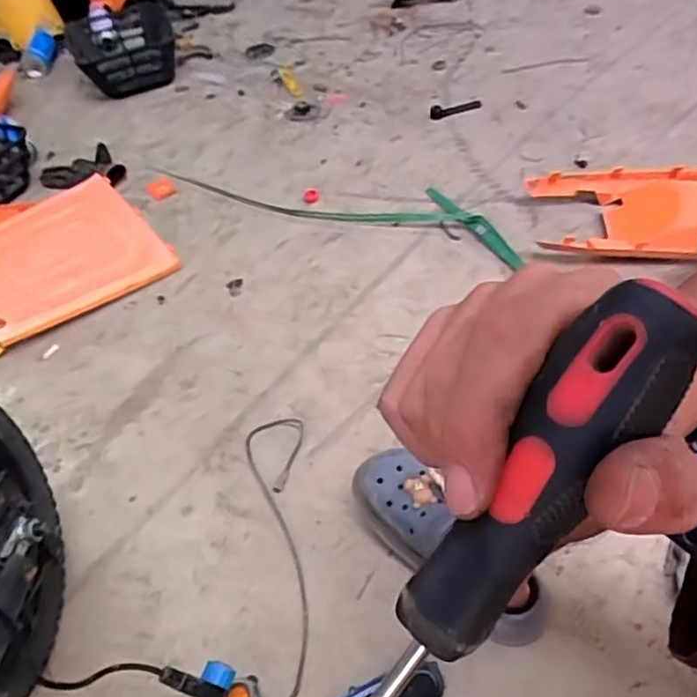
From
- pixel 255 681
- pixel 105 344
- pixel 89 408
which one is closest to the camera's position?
pixel 255 681

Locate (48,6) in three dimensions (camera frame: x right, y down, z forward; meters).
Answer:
(-0.875, -0.994, 2.077)

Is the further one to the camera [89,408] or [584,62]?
[584,62]

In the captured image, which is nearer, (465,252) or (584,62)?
(465,252)

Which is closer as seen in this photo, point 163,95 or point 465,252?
point 465,252

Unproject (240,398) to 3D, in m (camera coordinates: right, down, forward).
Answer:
(-0.164, 0.079, 1.000)

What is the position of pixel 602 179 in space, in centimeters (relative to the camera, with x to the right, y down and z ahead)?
(50.1, -33.0, 127.1)

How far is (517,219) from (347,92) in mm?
729

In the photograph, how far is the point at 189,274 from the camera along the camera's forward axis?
1247 millimetres

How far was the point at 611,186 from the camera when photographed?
4.146ft

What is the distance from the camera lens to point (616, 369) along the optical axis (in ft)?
0.458

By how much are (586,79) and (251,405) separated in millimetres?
1315

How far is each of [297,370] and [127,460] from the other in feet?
0.927

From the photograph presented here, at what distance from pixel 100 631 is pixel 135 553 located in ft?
0.336

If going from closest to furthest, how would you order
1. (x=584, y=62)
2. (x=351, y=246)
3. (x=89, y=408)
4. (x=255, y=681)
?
(x=255, y=681), (x=89, y=408), (x=351, y=246), (x=584, y=62)

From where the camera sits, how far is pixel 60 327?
1.165 m

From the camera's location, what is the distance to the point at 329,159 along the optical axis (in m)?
1.492

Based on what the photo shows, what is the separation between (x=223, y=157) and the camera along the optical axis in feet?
5.122

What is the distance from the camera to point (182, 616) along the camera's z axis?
2.499 feet

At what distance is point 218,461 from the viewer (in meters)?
0.917

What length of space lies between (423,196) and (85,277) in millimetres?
665

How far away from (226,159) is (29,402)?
0.751m

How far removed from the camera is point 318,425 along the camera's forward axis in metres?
0.939
